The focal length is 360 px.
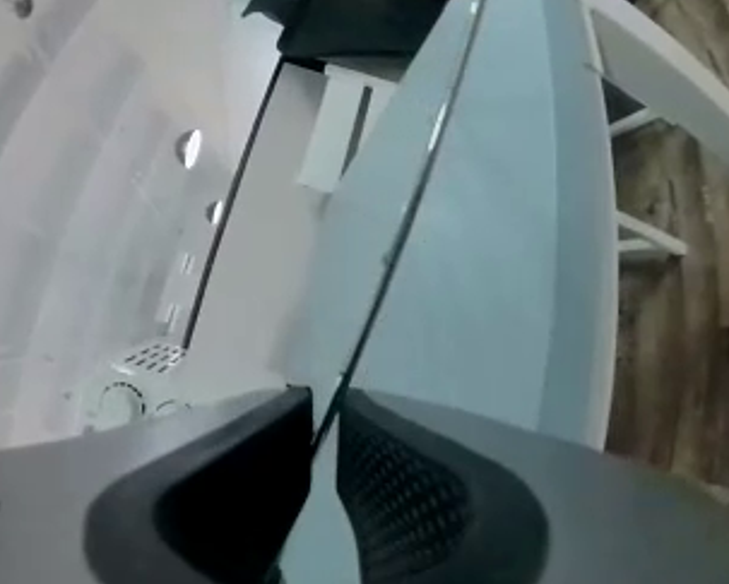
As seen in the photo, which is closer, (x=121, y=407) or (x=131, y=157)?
(x=121, y=407)

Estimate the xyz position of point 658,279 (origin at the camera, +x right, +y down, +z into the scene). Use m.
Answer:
(0.670, -0.001, 0.728)

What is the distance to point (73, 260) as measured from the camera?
3.515m

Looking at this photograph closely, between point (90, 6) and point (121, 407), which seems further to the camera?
point (90, 6)

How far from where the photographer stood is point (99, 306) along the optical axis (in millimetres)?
4187

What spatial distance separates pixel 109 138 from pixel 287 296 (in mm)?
4090

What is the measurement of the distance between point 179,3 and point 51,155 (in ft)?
6.750

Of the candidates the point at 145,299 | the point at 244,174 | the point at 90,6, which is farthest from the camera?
the point at 145,299

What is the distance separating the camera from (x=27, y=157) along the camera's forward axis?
2.429m

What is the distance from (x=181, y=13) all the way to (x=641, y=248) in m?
4.318

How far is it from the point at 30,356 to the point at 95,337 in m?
1.076

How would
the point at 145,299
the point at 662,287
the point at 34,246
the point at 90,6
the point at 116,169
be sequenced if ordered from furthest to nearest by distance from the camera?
the point at 145,299
the point at 116,169
the point at 34,246
the point at 90,6
the point at 662,287

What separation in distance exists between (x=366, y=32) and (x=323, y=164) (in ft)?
1.326

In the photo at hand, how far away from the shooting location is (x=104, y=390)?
359mm

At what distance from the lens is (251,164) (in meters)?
0.903

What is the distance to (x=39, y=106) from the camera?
7.595ft

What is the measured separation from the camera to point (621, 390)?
76.8 cm

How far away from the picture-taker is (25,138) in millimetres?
2306

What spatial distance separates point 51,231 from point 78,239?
42.8 cm

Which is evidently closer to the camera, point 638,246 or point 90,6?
point 638,246

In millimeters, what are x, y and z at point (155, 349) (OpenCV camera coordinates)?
(-321, 100, 521)

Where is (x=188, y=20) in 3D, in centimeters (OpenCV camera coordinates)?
(-187.1, -284.7, 292.6)

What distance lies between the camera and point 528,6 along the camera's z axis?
0.513 ft
